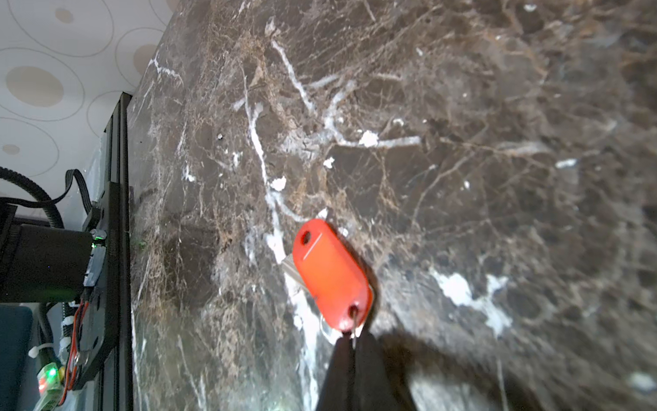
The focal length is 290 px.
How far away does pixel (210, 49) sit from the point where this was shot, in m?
0.277 metres

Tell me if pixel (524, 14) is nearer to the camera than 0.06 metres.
no

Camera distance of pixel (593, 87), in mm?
70 millimetres

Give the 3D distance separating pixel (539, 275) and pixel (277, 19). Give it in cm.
20.9 centimetres

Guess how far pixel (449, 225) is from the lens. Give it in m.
0.090 metres

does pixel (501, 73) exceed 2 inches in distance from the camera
yes

